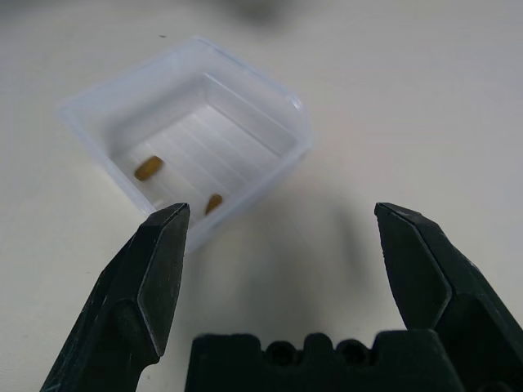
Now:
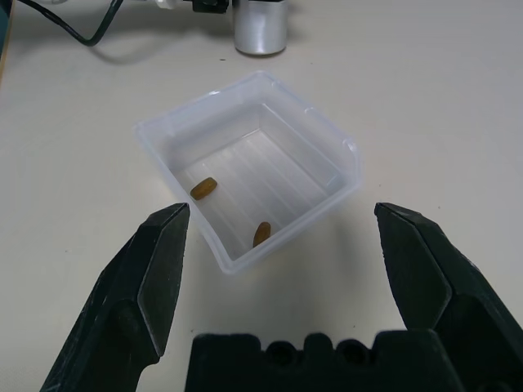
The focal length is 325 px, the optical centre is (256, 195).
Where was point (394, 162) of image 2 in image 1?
[345, 118]
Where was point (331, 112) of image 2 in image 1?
[278, 77]
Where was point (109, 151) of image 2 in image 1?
[47, 144]
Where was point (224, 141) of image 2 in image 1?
[168, 118]
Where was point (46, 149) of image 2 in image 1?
out of view
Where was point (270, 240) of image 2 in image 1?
[219, 210]
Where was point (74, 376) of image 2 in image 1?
on the gripper
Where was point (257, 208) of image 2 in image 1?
[207, 181]
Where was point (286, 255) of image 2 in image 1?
[240, 224]
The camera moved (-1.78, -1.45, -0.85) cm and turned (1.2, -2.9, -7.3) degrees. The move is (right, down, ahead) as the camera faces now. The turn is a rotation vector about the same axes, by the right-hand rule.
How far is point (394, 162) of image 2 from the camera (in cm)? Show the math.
Match in image 1: (345, 118)
Lens distortion: small
Corrected for the turn = (345, 118) rotated by (-1.2, 2.9, 7.3) degrees = (371, 137)
Disparity in y = 137 − 162 = -25 px
Pixels from centre = 137 − 195 = -58 px
Depth = (focal length × move down − pixels from centre × move ahead) / disparity = (325 × (-1.45) − (-58) × (-0.85)) / (-25) = (-471.25 − 49.3) / (-25) = -520.55 / (-25) = 20.8 cm
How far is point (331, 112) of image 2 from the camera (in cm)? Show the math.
Match in image 1: (278, 77)
Lens distortion: small
Corrected for the turn = (278, 77) rotated by (-1.2, 2.9, 7.3) degrees = (309, 89)
Disparity in y = 89 − 112 = -23 px
Pixels from centre = 89 − 195 = -106 px
Depth = (focal length × move down − pixels from centre × move ahead) / disparity = (325 × (-1.45) − (-106) × (-0.85)) / (-23) = (-471.25 − 90.1) / (-23) = -561.35 / (-23) = 24.4 cm
